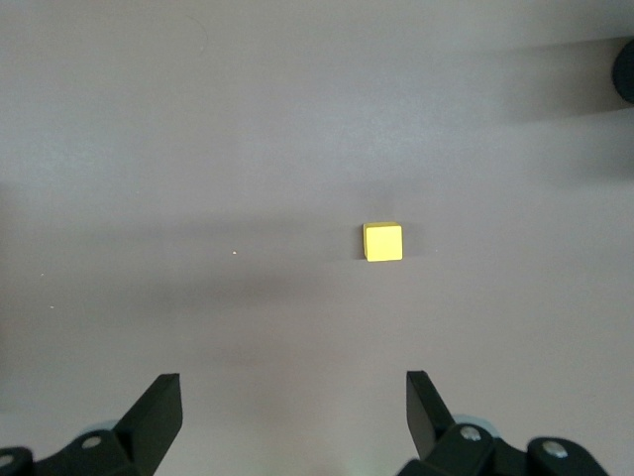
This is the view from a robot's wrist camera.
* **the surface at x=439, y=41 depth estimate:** 0.529 metres.
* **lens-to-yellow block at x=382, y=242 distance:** 0.539 metres.
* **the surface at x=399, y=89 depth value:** 0.542 metres.
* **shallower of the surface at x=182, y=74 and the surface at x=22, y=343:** The surface at x=182, y=74.
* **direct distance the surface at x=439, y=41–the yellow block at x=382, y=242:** 0.290 metres.
